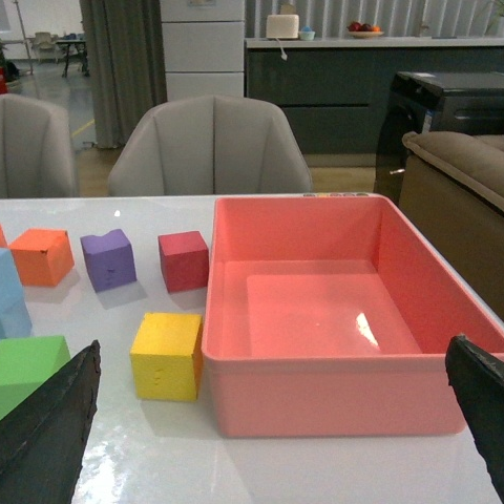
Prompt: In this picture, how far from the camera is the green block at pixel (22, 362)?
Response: 14.9 in

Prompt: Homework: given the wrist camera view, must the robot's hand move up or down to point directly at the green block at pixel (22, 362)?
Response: Down

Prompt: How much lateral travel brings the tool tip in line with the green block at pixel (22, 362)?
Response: Left by 7.5 in

